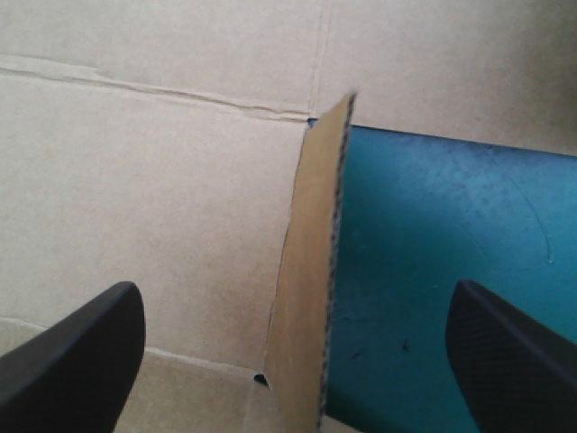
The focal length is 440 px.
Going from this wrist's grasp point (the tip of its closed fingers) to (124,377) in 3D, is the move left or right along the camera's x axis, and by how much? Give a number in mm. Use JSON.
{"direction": "left", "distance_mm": 41}

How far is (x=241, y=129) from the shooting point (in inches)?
6.84

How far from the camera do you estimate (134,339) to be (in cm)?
11.6

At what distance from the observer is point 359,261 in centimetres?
17.3

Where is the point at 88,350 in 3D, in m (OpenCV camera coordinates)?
(-0.041, 0.032, 0.093)

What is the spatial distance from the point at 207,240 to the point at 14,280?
0.09 m

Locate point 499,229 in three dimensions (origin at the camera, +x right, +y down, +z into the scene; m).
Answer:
(0.077, 0.012, 0.163)

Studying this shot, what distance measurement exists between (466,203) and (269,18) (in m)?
0.10

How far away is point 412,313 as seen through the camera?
172 millimetres

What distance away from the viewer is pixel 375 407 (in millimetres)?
178

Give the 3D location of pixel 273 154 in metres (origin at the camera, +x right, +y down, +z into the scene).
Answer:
(-0.005, -0.016, 0.172)

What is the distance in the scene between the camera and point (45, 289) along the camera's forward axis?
19.5cm

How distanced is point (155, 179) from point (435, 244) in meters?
0.11

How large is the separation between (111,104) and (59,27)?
0.123ft

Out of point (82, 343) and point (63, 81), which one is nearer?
point (82, 343)

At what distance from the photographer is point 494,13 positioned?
0.504ft

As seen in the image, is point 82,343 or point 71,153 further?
point 71,153

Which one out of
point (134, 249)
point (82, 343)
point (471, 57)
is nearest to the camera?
point (82, 343)

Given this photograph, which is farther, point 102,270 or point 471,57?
point 102,270

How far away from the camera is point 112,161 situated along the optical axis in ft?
0.61

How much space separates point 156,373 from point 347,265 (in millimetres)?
94

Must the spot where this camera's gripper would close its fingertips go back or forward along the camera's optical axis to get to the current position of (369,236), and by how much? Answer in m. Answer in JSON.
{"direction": "forward", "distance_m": 0.049}

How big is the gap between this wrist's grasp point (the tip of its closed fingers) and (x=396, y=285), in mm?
64

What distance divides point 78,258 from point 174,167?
5.9 centimetres

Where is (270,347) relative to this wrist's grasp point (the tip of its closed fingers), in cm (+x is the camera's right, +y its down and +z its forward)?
(-0.8, 2.7, 5.0)

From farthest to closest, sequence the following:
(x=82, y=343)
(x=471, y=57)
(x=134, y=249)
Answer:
(x=134, y=249) → (x=471, y=57) → (x=82, y=343)

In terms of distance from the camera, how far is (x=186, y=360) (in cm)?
18.7
